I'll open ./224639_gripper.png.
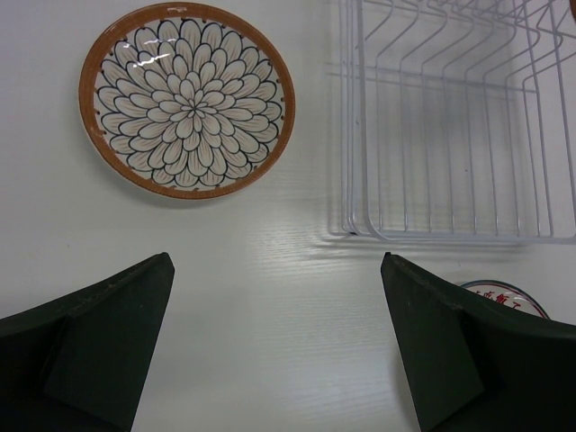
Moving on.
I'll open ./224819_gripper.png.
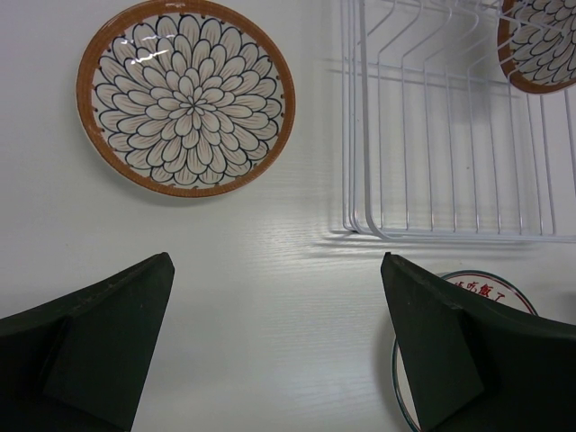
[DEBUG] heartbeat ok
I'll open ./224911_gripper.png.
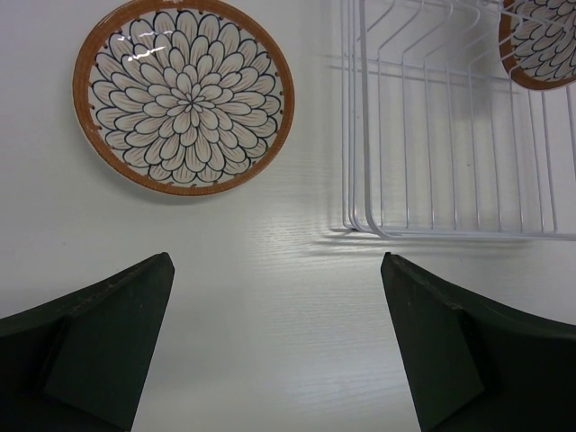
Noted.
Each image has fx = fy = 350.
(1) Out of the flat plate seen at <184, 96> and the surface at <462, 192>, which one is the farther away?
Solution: The surface at <462, 192> is farther.
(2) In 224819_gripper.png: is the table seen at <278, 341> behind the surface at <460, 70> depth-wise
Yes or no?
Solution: no
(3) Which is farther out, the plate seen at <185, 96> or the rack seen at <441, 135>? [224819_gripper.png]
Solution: That would be the rack.
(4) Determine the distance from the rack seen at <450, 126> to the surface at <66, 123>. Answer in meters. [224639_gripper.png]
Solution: approx 0.432 meters
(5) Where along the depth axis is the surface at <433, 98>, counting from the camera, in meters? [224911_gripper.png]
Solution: I'd estimate 0.432 meters.
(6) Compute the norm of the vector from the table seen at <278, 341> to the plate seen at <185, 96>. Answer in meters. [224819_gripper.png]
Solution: roughly 0.264 meters
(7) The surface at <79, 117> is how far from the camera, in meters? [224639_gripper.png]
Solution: 0.341 meters or so.
